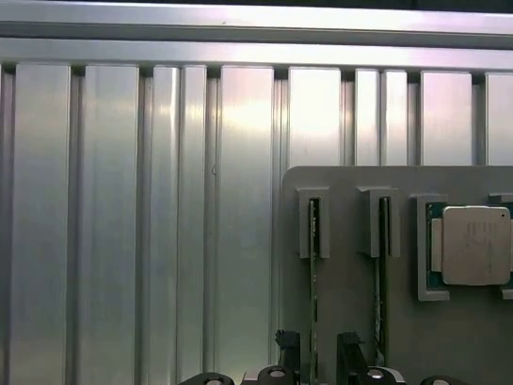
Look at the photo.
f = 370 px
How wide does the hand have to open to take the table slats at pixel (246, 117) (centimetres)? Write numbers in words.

Three centimetres.

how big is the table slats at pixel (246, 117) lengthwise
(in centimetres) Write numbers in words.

Eighteen centimetres.

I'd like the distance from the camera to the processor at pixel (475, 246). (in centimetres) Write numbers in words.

Twenty centimetres.

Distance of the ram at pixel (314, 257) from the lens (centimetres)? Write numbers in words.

Nineteen centimetres.

